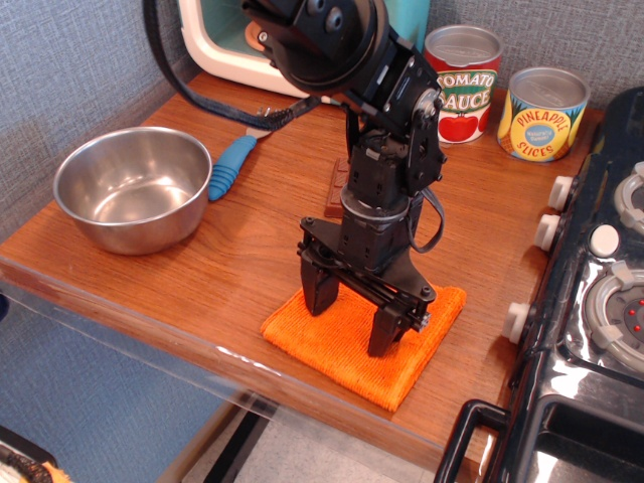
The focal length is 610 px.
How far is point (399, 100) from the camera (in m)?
0.28
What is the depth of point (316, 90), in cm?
24.2
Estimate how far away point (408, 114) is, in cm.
29.1
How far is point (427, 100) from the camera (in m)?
0.30
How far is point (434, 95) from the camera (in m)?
0.30
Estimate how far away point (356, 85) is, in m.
0.24
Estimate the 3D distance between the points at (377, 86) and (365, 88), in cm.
0.9
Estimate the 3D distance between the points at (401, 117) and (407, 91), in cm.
1.3
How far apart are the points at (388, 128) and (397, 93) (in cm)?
1.7
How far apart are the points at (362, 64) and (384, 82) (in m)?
0.05
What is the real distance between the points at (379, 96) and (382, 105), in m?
0.005
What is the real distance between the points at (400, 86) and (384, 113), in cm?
1.4
